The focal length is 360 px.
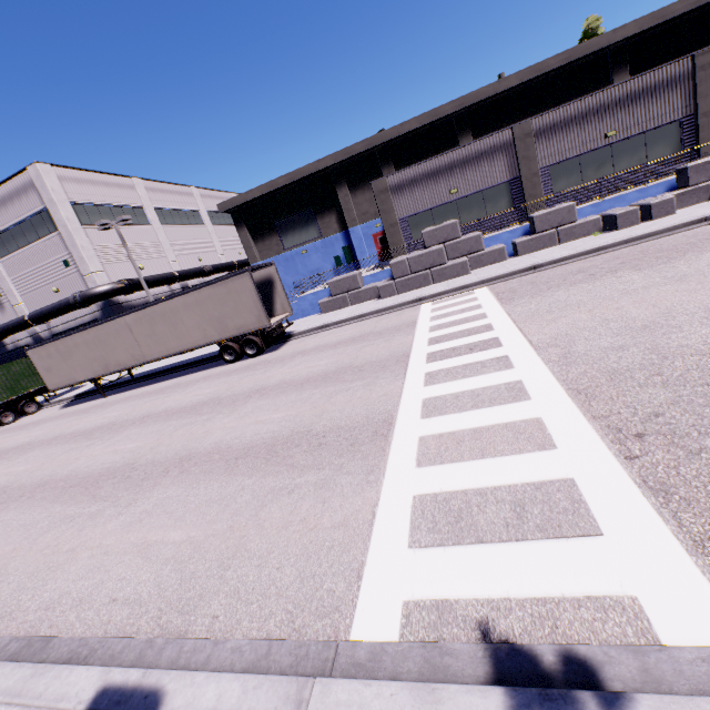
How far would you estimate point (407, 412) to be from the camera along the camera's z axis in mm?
6852

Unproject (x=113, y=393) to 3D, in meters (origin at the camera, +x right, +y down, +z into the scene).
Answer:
(-14.28, 2.27, 21.02)

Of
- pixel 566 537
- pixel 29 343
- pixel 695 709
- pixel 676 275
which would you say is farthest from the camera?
pixel 29 343

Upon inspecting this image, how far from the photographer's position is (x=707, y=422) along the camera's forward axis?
4.19 m

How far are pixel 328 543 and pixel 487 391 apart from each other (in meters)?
3.96

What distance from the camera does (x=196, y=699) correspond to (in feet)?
9.18

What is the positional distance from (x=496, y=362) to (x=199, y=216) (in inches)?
1573

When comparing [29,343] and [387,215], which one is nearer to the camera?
[387,215]

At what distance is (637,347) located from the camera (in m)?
6.35

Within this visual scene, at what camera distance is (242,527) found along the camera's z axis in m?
5.14

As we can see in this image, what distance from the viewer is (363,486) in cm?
513

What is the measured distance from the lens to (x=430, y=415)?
6.44 metres

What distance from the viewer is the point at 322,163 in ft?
93.6

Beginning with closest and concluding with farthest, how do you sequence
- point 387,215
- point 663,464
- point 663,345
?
point 663,464, point 663,345, point 387,215

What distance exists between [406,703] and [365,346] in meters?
10.5

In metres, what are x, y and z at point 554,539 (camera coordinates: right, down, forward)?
(1.92, 1.78, 3.42)

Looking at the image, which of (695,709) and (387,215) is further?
(387,215)

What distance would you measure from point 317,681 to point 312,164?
31.7 metres

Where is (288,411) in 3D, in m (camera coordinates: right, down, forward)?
(-1.67, 1.41, 8.96)

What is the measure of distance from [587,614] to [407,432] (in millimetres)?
3582

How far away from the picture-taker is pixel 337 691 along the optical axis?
8.33 ft

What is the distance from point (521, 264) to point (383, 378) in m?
11.1
